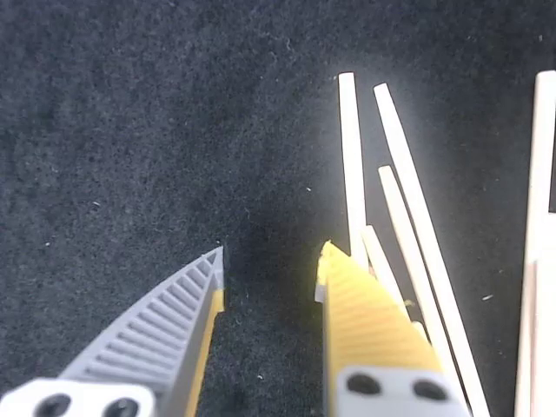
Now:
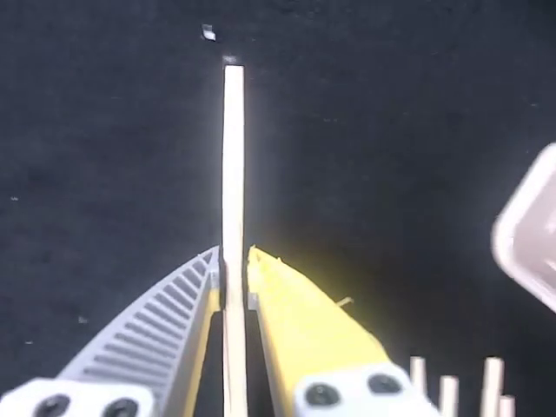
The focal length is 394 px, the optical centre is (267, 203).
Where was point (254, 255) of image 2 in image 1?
moved
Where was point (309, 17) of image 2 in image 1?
out of view
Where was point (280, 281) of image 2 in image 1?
moved
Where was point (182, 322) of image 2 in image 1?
on the gripper
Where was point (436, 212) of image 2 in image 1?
out of view
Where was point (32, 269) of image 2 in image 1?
out of view
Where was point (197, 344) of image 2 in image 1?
on the gripper
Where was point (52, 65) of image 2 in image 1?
out of view
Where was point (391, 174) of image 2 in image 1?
out of view
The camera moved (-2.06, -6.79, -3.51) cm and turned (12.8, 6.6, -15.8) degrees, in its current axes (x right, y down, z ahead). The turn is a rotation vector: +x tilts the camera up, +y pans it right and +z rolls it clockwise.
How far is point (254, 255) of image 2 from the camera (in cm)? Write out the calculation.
Match in image 1: it moved, so can't triangulate
Estimated depth ≈ 13.3 cm
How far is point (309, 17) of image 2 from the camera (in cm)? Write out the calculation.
Match in image 1: out of view, so can't triangulate
Estimated depth ≈ 17.2 cm
